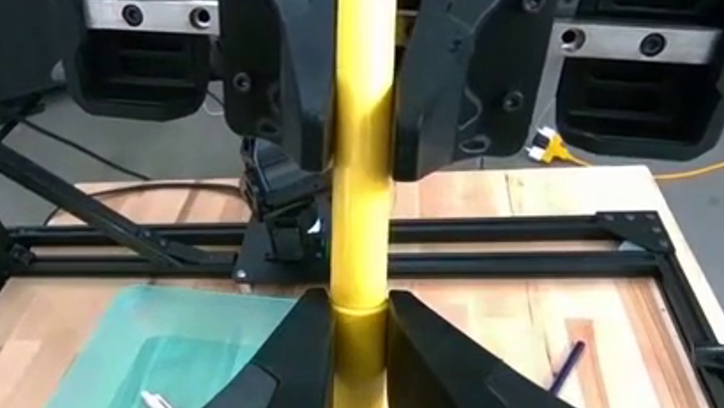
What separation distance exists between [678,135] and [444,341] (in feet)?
0.364

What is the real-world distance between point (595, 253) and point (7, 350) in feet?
2.076

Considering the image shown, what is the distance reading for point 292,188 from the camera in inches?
21.19

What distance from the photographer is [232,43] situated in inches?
5.90

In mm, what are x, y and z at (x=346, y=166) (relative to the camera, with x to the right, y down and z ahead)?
(-3, -7, 104)

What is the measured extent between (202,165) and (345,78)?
2.359 metres

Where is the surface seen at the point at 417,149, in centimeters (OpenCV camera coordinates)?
(0.9, -0.9, 10.1)

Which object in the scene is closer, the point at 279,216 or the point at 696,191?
the point at 279,216

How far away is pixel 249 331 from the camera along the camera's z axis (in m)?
0.558

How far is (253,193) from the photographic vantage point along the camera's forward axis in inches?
21.21

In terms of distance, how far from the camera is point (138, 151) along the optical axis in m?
2.506

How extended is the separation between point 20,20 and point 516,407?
11.038 feet

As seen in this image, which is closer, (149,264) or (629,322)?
(629,322)

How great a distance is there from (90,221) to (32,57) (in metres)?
2.793

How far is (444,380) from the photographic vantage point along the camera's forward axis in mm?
72

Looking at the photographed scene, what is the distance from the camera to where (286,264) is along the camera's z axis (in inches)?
23.98

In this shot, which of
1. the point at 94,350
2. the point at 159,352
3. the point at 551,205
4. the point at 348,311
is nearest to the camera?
the point at 348,311

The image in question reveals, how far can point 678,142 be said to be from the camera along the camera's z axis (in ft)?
0.521

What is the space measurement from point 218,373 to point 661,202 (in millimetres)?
533

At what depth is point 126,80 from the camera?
16.6 centimetres

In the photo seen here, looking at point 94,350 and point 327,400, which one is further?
point 94,350

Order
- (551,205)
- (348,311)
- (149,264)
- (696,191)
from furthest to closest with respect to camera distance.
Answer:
(696,191) > (551,205) > (149,264) > (348,311)

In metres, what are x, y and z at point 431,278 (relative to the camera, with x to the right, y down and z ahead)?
(0.073, 0.080, 0.622)
